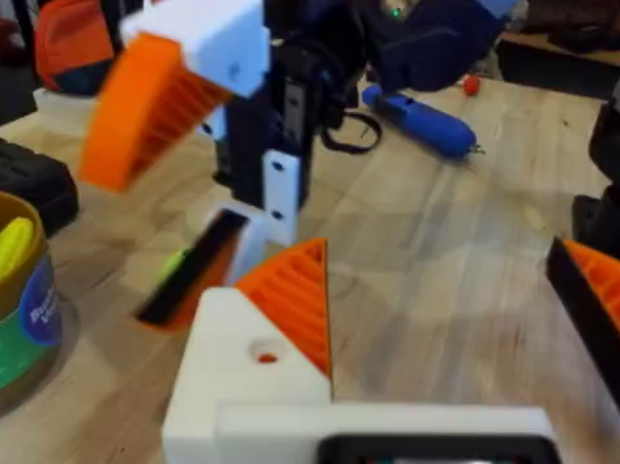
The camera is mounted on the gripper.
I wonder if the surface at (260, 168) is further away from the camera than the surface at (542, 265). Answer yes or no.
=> No.
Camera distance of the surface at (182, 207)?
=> 501 mm.
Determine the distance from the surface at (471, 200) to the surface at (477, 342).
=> 219 mm.
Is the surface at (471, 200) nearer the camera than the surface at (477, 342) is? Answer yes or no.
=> No.
